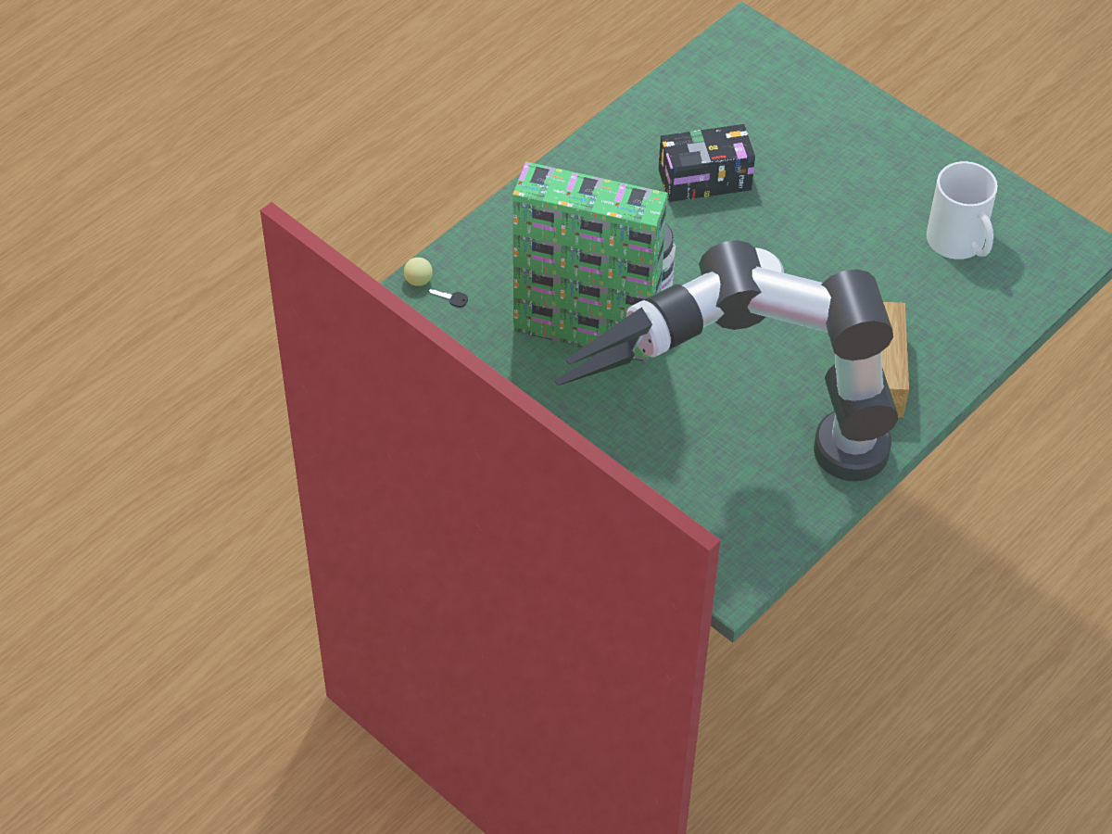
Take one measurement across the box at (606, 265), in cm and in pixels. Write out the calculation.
Real span ≈ 19.8 cm
Edge pixels: (513, 245), (661, 277)
Span in the image = √((661 − 513)² + (277 − 245)²) = 151 px
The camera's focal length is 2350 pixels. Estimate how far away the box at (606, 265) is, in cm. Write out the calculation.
Distance = focal length × real span ÷ span in the image = 2350 × 19.8 ÷ 151 = 308.1 cm
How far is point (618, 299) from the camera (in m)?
3.123
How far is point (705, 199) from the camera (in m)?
3.391
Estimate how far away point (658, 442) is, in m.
3.131
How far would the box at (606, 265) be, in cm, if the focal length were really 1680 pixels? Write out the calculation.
Distance = focal length × real span ÷ span in the image = 1680 × 19.8 ÷ 151 = 220.3 cm
